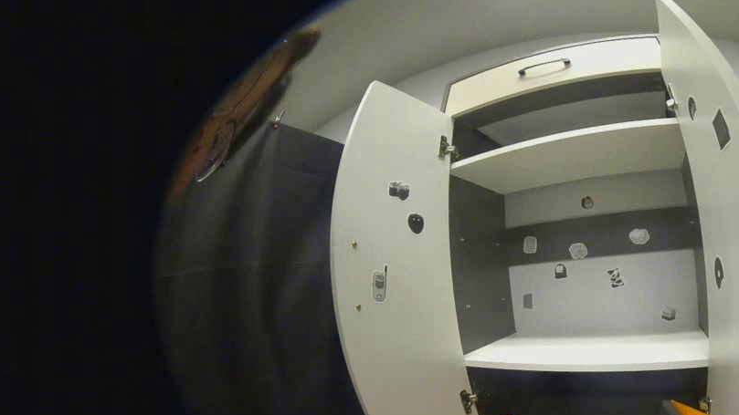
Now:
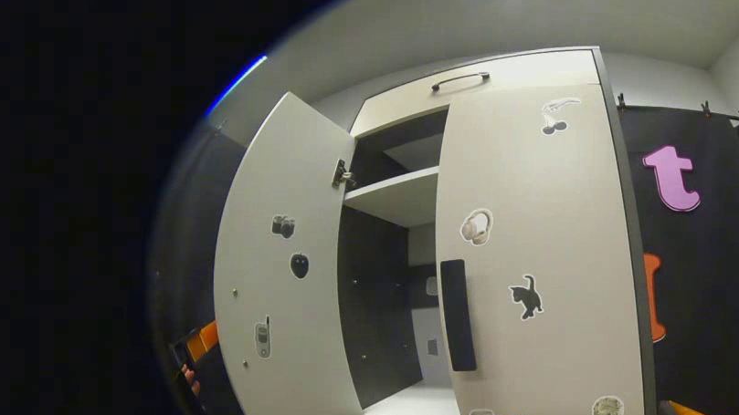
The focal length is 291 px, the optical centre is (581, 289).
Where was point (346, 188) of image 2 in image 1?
[451, 159]
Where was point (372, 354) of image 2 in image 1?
[475, 304]
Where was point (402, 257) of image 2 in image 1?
[500, 220]
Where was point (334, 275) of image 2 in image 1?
[446, 233]
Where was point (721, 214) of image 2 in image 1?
out of view
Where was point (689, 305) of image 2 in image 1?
out of view
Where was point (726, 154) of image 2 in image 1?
out of view
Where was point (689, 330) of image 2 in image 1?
out of view
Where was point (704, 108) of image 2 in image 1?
out of view
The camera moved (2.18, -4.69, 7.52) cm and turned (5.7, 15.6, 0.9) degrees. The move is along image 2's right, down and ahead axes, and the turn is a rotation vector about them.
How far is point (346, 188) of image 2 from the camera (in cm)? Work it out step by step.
Same point in image 1: (451, 159)
Lens distortion: too large to triangulate
Depth by eye: about 39.2 cm
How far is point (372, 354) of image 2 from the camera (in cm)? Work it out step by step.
Same point in image 1: (475, 304)
Lens distortion: too large to triangulate
Depth by eye: about 49.8 cm
